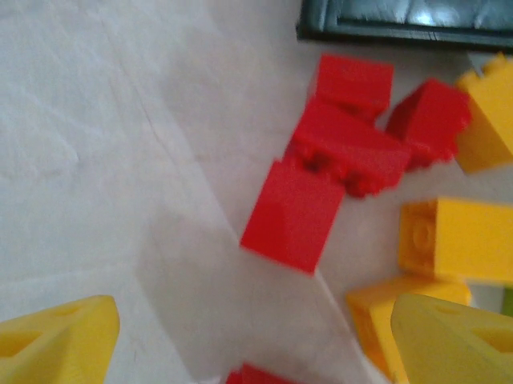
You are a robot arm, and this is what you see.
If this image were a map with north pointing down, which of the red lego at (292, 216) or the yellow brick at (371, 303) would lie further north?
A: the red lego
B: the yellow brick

B

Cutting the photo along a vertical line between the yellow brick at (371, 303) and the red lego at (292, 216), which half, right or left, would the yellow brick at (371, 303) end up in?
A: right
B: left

A

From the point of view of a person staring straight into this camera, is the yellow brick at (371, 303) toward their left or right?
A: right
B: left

B

